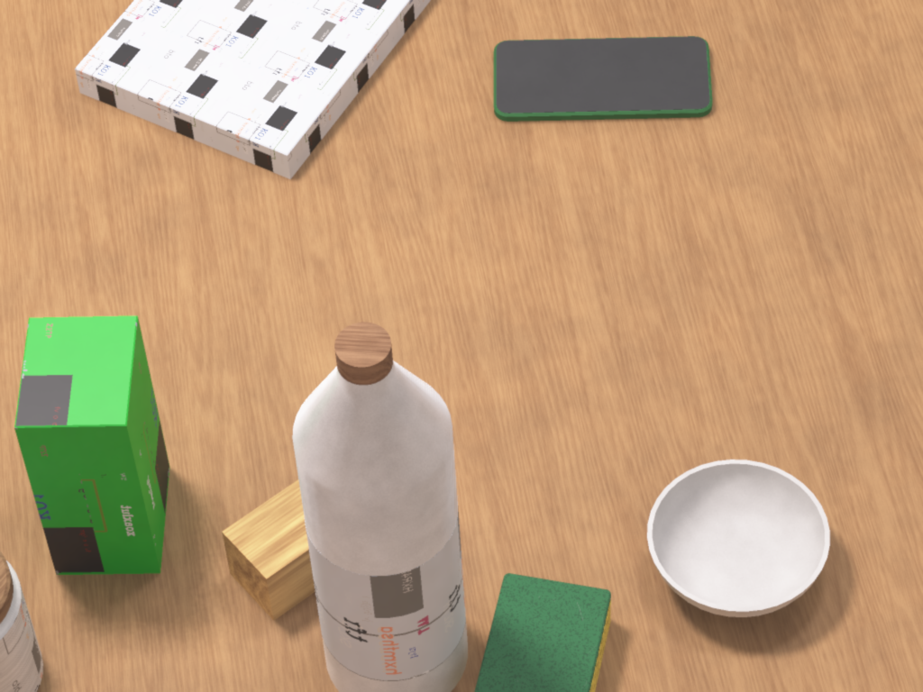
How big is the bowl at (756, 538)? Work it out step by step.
Actual span ≈ 11.2 cm
Endpoints: (647, 538), (829, 538)
Apparent span = 829 - 647 = 182 px
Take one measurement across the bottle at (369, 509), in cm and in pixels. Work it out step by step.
Actual span ≈ 8.6 cm
Endpoints: (303, 514), (457, 503)
Apparent span = sqrt((457 - 303)^2 + (514 - 503)^2) = 154 px
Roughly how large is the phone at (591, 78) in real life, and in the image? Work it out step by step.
Actual span ≈ 15.5 cm
Endpoints: (494, 81), (710, 76)
Apparent span = sqrt((710 - 494)^2 + (81 - 76)^2) = 216 px
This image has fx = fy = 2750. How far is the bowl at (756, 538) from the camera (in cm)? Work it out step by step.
Depth = focal length * actual span / apparent span = 2750 * 11.2 / 182 = 169.2 cm
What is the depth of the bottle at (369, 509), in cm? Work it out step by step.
Depth = focal length * actual span / apparent span = 2750 * 8.6 / 154 = 153.6 cm
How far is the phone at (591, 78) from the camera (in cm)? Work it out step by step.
Depth = focal length * actual span / apparent span = 2750 * 15.5 / 216 = 197.3 cm
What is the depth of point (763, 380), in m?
1.811
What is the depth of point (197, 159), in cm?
195.0
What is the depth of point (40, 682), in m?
1.683
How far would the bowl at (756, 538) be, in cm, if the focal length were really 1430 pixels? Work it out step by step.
Depth = focal length * actual span / apparent span = 1430 * 11.2 / 182 = 88.0 cm
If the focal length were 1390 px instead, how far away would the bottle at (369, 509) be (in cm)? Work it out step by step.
Depth = focal length * actual span / apparent span = 1390 * 8.6 / 154 = 77.6 cm
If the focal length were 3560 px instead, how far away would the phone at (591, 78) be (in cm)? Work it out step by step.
Depth = focal length * actual span / apparent span = 3560 * 15.5 / 216 = 255.5 cm
